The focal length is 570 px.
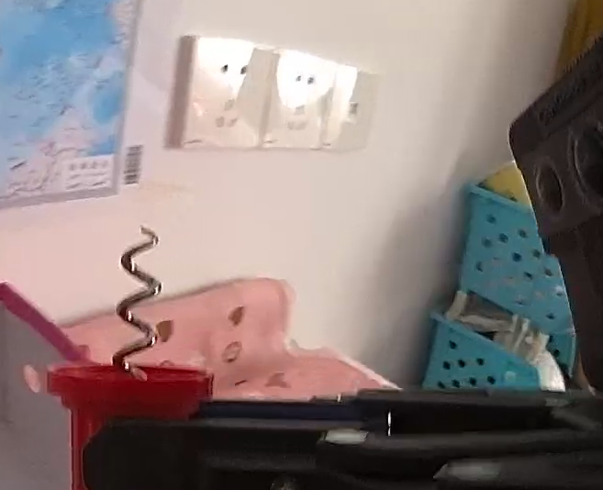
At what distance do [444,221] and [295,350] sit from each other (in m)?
0.392

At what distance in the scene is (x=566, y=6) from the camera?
40.20 inches

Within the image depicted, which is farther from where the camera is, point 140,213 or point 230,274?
point 230,274

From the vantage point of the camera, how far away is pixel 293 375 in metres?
0.480

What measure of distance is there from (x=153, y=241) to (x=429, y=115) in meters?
0.415

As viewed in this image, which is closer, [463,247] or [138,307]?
[138,307]

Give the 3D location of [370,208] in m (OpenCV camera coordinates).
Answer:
(0.079, -0.042, 0.642)

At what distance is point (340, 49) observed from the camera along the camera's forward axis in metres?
0.503

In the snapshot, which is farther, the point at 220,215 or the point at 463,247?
the point at 463,247

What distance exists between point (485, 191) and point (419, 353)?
0.298 meters

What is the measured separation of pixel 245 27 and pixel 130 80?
0.108 meters

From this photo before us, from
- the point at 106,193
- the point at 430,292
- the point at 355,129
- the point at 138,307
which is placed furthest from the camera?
the point at 430,292

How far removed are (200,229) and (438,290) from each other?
55.6cm

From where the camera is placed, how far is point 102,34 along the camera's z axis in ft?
1.040

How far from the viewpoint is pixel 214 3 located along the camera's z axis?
1.234 ft

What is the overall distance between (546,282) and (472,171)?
0.195m

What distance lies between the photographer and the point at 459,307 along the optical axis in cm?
89.8

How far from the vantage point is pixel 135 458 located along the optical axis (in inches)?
3.58

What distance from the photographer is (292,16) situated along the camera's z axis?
44.1 centimetres

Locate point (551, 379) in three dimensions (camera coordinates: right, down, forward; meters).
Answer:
(0.441, 0.201, 0.899)

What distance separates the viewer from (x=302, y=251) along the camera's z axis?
568 millimetres

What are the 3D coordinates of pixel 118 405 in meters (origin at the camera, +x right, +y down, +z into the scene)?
(-0.033, 0.029, 0.097)

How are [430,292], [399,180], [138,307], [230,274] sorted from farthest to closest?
[430,292] → [399,180] → [230,274] → [138,307]
